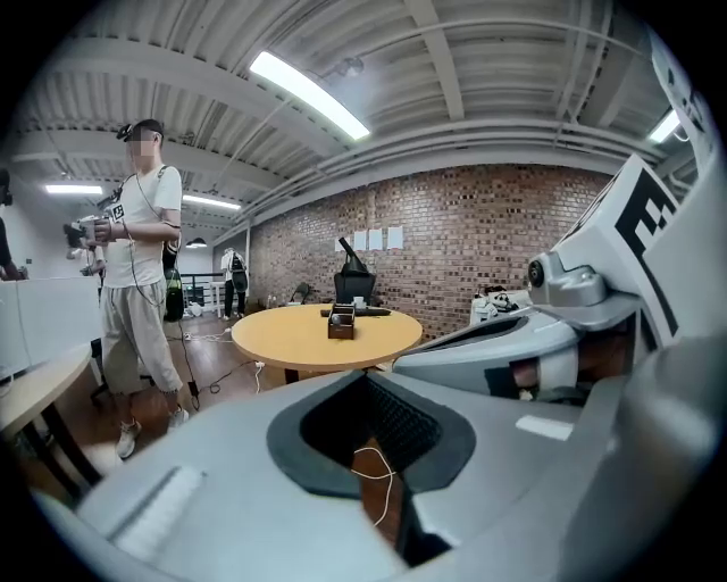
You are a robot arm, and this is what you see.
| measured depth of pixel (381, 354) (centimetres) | 54 |
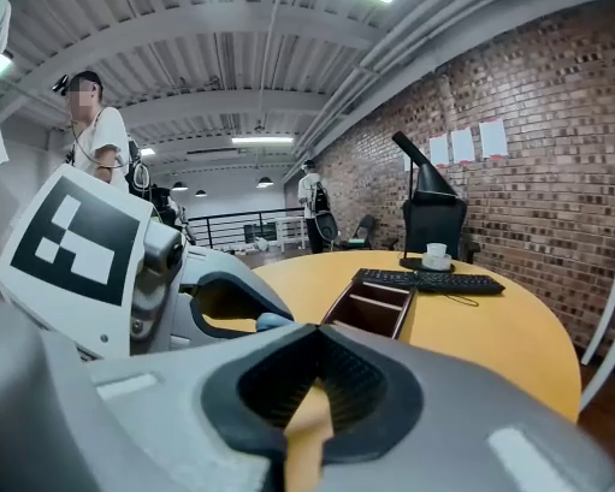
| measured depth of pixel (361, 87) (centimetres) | 186 |
